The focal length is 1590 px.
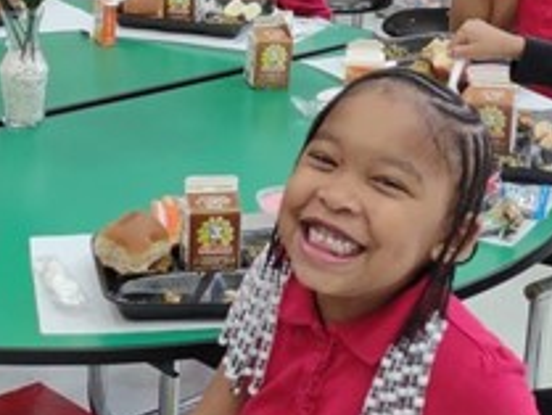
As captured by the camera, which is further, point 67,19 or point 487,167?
point 67,19

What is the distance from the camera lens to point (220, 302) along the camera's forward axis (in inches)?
74.5

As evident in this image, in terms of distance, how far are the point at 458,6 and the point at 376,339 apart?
74.0 inches

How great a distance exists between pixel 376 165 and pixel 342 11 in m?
3.12

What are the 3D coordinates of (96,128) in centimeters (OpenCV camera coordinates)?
(-29, -13, 260)

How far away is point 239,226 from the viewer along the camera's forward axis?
1.99 meters

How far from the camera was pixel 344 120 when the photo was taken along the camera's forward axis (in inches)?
62.1

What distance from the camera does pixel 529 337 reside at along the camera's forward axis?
9.50 feet

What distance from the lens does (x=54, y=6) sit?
11.2 feet

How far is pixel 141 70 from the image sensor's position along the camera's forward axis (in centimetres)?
293

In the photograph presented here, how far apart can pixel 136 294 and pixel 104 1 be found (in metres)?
1.34

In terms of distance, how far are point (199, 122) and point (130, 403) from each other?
926 mm

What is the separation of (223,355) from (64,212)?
492 millimetres

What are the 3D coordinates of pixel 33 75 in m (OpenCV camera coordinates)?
(-0.39, -0.21, 2.52)

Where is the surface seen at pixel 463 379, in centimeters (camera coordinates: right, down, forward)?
(18, 17, 157)

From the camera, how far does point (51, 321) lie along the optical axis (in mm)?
1859

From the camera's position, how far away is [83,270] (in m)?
2.00

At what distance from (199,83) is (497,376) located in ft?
4.59

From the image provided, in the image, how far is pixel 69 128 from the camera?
2589 mm
